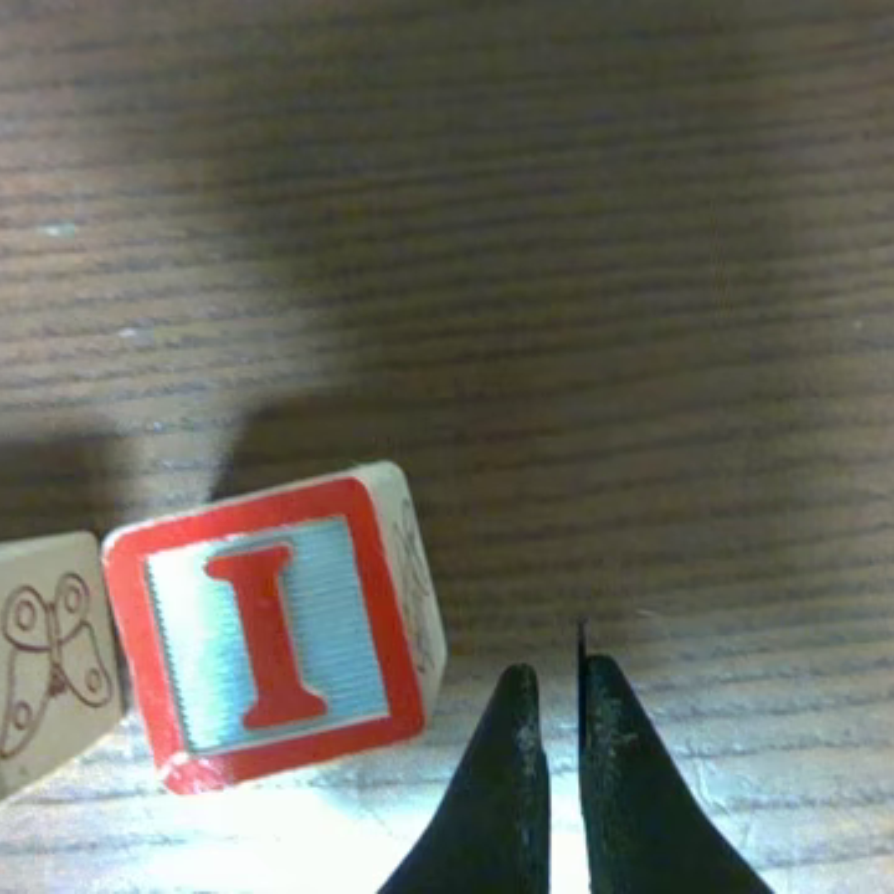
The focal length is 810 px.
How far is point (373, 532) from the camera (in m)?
0.088
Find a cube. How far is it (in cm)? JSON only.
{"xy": [271, 594], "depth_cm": 8.7}
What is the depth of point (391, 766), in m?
0.117
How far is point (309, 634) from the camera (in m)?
0.087
